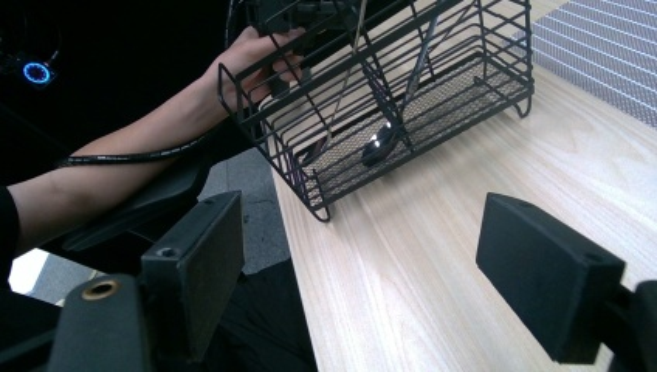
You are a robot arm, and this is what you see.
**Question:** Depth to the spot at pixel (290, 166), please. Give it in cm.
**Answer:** 31.2 cm.

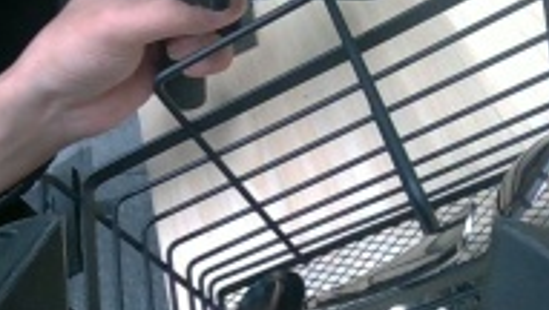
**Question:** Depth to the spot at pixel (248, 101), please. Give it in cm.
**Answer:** 19.3 cm.

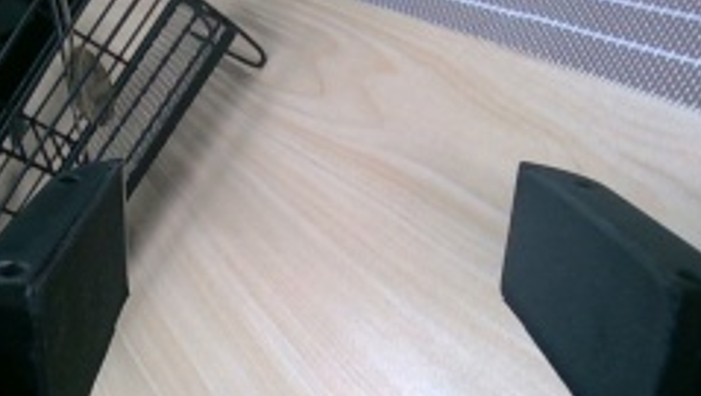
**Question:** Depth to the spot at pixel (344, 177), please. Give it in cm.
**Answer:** 25.7 cm.

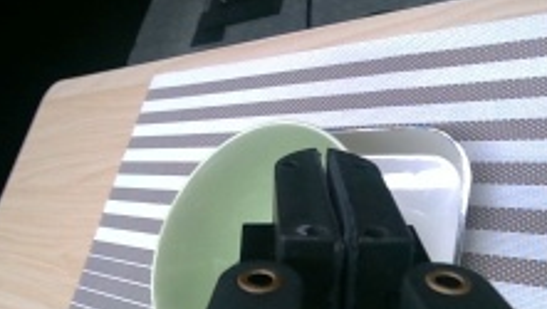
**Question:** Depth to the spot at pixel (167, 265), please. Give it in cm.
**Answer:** 27.0 cm.

